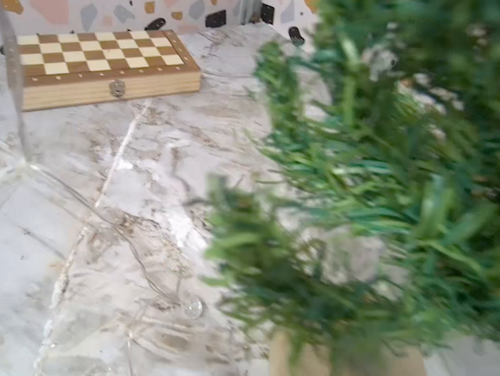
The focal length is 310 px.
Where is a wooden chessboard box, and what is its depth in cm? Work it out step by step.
Pixel: (102, 67)
Endpoints: (22, 73), (194, 61)
Size in pixels = √((194 − 22)² + (73 − 61)²) = 172 px
Real size ≈ 22.0 cm
Depth = focal length × real size ÷ size in pixels = 310 × 22.0 ÷ 172 = 39.7 cm
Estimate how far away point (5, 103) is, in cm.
37.6
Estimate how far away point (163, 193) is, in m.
0.327
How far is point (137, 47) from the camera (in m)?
0.440
